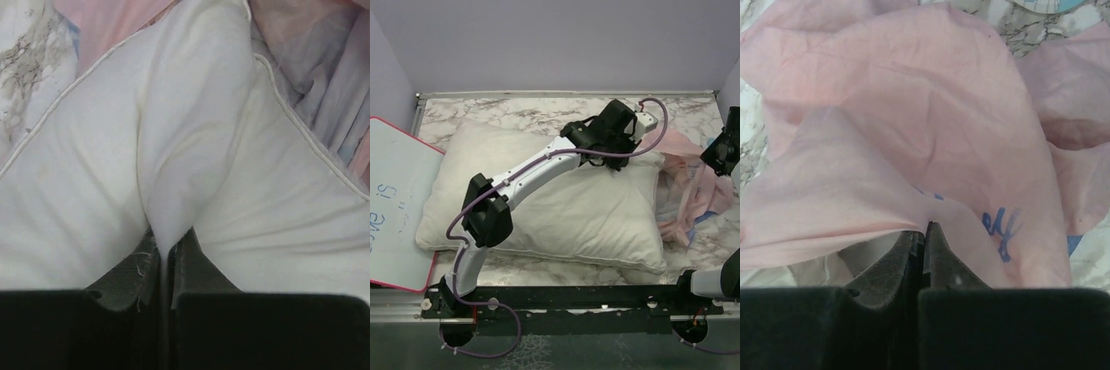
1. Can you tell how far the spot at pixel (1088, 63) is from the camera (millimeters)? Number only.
255
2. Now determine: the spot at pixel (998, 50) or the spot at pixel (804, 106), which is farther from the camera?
spot at pixel (804, 106)
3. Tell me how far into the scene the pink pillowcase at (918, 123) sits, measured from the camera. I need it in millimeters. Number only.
237
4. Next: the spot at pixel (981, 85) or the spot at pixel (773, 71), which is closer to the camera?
spot at pixel (981, 85)
